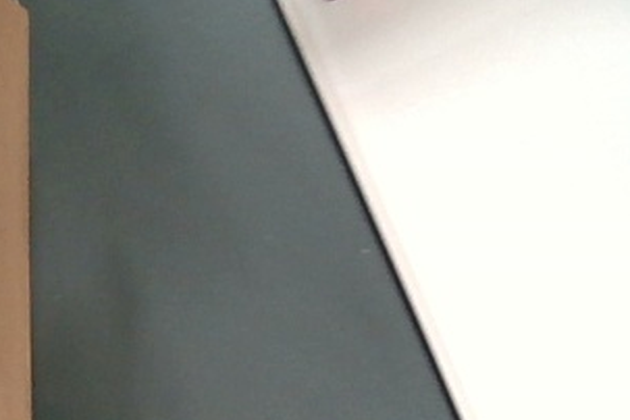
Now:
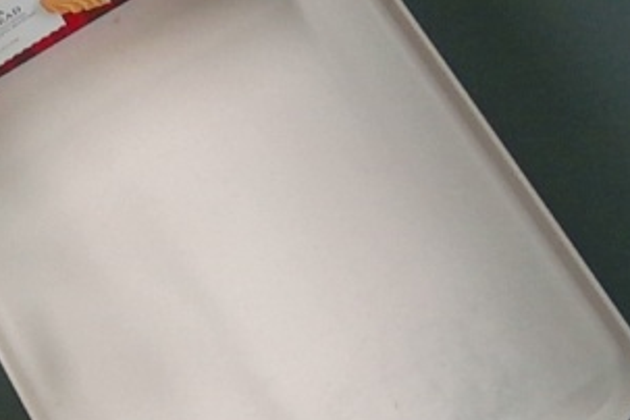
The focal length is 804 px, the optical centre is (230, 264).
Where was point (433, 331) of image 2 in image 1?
out of view
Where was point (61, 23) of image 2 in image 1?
out of view
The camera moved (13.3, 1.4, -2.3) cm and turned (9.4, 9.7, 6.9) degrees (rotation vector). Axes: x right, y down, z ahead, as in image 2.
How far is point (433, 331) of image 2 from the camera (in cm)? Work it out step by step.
Same point in image 1: out of view, so can't triangulate
Estimated depth ≈ 39.7 cm
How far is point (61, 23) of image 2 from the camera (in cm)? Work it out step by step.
Same point in image 1: out of view, so can't triangulate
Estimated depth ≈ 42.1 cm
